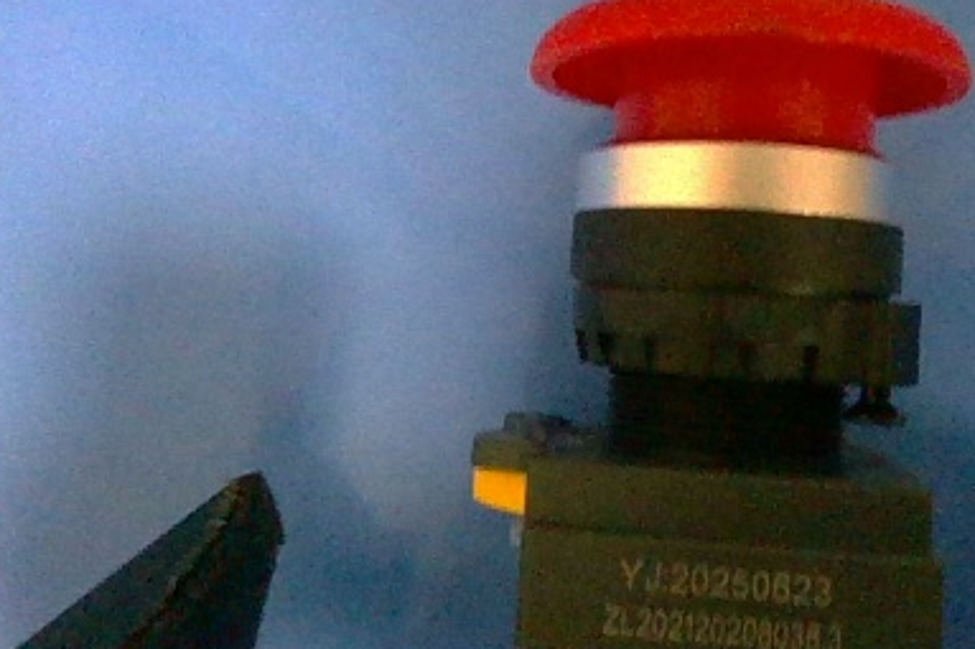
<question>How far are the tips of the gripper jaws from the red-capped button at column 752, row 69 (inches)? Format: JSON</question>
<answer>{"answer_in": 1.7}</answer>
